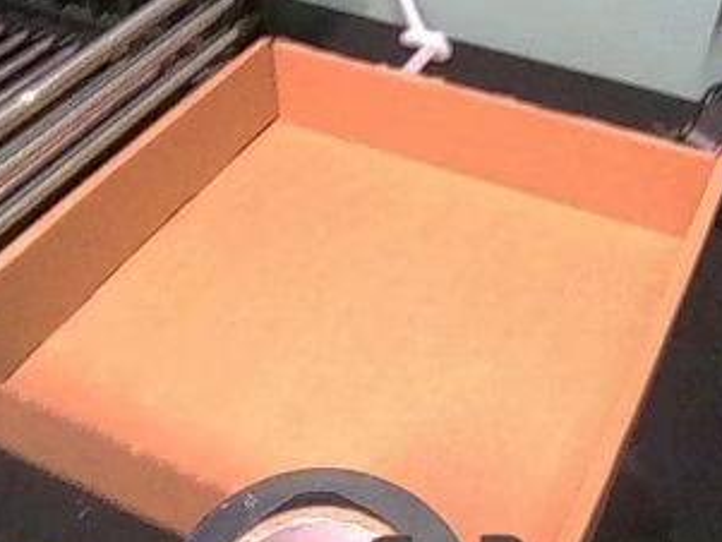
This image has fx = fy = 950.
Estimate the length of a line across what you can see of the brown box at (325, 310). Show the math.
Actual size ~ 20.1 cm
Opposite edges: (28, 232), (640, 393)
Apparent size = sqrt((640 - 28)**2 + (393 - 232)**2) = 633 px
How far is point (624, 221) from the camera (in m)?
0.37
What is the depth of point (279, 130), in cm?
42.2
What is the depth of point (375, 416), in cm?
30.2
